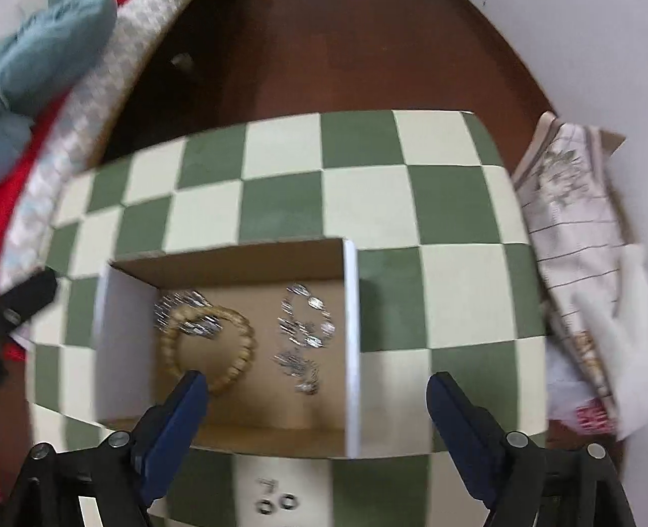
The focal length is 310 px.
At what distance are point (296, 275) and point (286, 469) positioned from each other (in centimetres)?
15.0

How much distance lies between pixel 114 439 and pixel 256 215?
225 mm

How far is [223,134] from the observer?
306mm

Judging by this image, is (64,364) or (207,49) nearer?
(64,364)

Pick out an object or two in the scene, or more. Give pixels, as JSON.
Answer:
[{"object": "beaded bracelet", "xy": [208, 339]}, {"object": "white bag", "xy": [591, 412]}, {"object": "thin chain", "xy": [297, 369]}]

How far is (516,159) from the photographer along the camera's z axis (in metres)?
0.77

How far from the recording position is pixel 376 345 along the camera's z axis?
0.22 m

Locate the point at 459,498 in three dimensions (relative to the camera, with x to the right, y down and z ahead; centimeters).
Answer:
(10.8, 17.8, 17.2)

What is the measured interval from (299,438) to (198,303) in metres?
0.14

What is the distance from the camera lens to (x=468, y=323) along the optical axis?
21.7 centimetres

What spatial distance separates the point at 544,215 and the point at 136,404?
2.165 ft

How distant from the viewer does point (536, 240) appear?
1.632 ft

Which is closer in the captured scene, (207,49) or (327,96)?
(327,96)

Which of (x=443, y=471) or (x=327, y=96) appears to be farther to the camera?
(x=327, y=96)

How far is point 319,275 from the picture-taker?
0.753ft

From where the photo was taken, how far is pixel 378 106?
0.87m

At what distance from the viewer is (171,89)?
1046mm

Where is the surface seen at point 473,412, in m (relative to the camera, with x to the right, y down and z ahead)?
(0.045, 0.043, 0.076)
